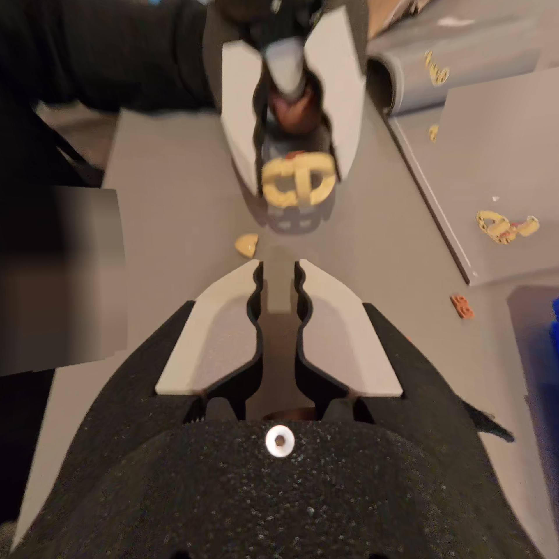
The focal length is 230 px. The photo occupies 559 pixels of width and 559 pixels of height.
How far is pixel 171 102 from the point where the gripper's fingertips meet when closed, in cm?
26.6

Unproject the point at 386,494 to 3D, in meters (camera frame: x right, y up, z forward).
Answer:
(0.020, -0.039, 0.043)

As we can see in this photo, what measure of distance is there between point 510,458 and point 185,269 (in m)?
0.257

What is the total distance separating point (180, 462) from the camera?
0.151 feet

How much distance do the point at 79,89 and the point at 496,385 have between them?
1.662ft

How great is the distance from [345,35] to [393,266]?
15.0 centimetres

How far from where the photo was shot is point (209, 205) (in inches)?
9.02

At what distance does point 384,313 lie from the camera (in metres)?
0.175

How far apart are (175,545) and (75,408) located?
19.9 centimetres

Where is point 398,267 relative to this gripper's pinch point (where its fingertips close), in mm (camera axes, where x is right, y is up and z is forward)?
(95, 0, 42)

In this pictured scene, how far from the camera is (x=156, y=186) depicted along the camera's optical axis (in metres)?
0.246

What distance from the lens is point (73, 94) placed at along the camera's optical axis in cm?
29.3

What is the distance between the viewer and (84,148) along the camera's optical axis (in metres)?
1.561

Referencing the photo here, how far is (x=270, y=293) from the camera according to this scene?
0.191 meters

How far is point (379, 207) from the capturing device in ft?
0.682

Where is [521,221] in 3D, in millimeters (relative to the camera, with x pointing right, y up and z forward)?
(191, 46, 185)

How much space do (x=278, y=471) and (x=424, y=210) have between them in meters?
0.222

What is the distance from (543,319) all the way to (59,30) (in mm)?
517

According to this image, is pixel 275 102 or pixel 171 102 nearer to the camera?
pixel 275 102

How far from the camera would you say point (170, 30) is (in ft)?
0.743

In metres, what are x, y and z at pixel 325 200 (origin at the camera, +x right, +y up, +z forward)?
(0.042, 0.073, 0.217)

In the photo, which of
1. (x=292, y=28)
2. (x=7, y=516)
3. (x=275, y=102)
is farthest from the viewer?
(x=7, y=516)

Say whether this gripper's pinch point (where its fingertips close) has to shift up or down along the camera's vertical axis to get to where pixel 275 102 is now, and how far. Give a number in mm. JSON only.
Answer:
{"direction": "up", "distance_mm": 137}

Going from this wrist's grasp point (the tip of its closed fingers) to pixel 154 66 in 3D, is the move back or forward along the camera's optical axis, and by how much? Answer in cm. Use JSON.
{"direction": "forward", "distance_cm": 10.4}

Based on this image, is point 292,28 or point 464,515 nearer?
point 464,515

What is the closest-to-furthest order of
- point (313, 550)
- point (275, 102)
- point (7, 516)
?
point (313, 550)
point (275, 102)
point (7, 516)
